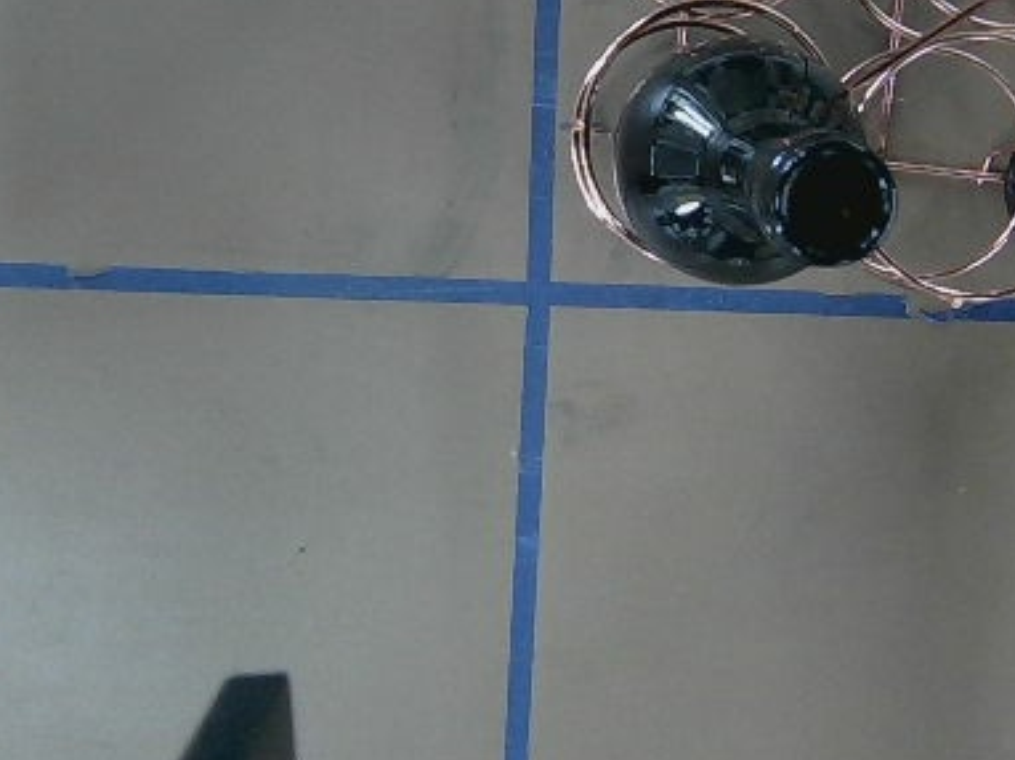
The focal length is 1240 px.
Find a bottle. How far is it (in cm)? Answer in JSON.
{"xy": [750, 174], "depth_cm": 27.7}
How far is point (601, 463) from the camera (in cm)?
50.7
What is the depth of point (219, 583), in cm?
50.3
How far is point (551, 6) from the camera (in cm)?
49.3
